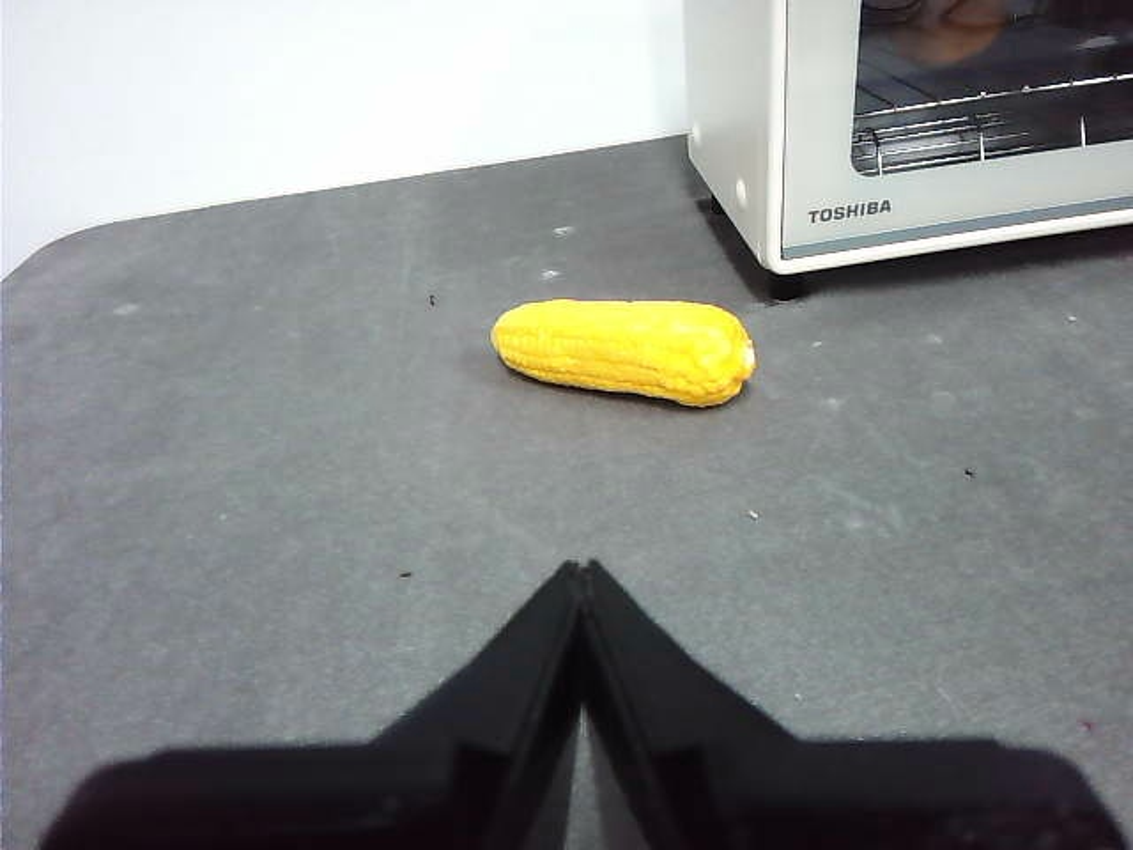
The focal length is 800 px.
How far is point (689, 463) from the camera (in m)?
0.332
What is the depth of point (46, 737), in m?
0.255
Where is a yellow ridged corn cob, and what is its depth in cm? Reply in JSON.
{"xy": [685, 353], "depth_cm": 34.2}
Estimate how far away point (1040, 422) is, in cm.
32.5
